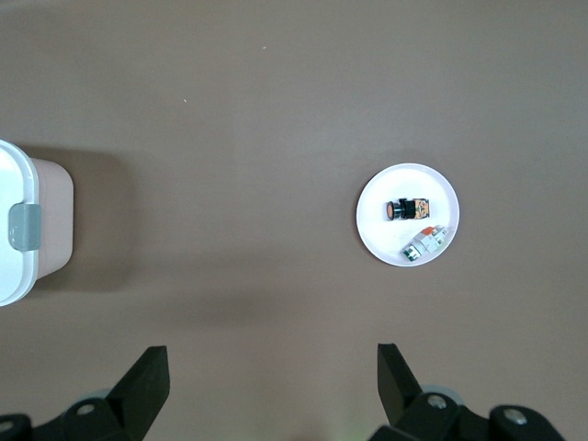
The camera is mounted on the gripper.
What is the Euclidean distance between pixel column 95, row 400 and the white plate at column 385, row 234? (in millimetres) 586 millimetres or so.
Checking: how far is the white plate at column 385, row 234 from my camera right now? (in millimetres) 648 millimetres, roughly.
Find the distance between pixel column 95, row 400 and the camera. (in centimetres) I'd say 10.7 centimetres.
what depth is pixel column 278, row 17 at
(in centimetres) Depth: 61.6 centimetres.
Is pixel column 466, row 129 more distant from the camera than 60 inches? No.
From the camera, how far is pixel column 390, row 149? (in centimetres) The depth is 64.0 centimetres.
